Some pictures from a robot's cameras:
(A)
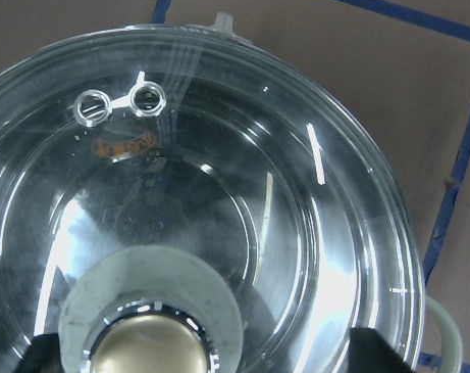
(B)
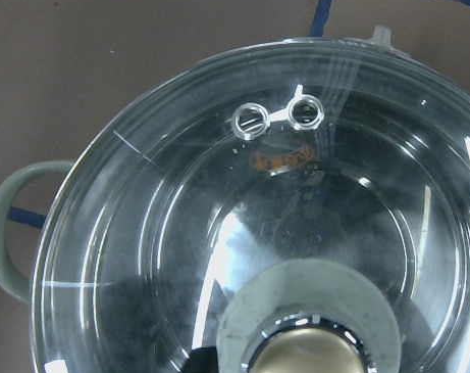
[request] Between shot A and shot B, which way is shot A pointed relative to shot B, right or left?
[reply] Right
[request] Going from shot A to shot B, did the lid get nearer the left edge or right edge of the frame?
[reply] Right edge
